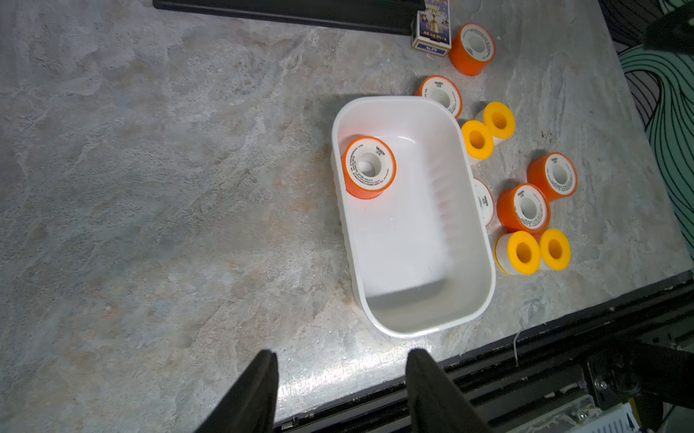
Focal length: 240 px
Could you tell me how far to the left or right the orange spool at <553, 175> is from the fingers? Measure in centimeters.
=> Right: 32.8 centimeters
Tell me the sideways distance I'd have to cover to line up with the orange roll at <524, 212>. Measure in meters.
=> Right: 0.270 meters
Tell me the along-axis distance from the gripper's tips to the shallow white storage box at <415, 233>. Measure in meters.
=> 0.215 meters
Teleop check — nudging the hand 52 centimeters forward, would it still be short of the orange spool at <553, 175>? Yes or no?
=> No
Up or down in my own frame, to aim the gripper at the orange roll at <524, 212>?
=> Down
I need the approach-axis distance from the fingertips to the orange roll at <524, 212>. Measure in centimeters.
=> 26.5 centimeters
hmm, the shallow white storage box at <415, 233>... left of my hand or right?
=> Right
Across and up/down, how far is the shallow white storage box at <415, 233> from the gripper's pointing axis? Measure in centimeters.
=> Right: 9.6 centimeters / down: 7.2 centimeters
